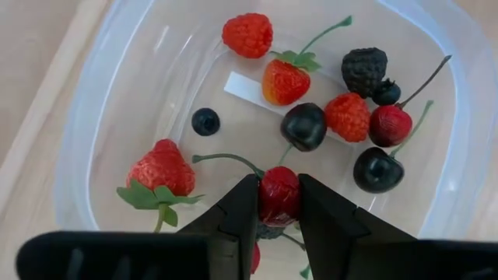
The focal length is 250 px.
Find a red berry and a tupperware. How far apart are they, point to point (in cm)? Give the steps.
Red berry: pixel (247, 30), depth ≈ 13.3 cm
Tupperware: pixel (161, 64), depth ≈ 14.8 cm
Gap in the image plane ≈ 5.3 cm
Depth gap = 14.8 - 13.3 = 1.5 cm
Total distance = √(gap in the image plane² + depth gap²) = √(5.3² + 1.5²) = 5.5 cm
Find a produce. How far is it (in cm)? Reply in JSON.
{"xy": [285, 82], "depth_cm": 13.5}
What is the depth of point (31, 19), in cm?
14.6
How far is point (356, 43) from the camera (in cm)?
15.5
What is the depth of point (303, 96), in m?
0.153
